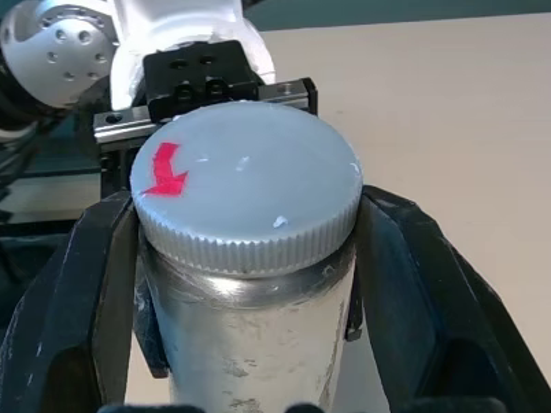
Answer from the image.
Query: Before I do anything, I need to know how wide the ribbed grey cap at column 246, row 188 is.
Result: 1.9 inches.
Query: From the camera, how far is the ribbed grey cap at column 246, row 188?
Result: 4.5 inches.
